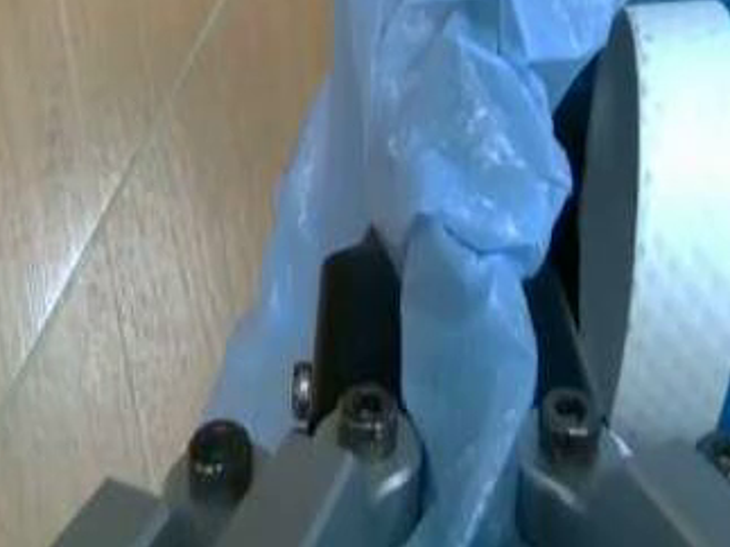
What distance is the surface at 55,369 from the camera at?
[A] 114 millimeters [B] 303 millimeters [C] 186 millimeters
B
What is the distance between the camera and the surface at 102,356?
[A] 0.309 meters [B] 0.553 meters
A
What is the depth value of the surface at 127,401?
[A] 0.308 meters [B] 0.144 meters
A
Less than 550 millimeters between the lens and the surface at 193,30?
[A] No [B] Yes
B
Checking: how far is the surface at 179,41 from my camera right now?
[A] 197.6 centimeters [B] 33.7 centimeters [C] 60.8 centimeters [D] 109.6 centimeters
B
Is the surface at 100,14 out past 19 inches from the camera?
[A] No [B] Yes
A
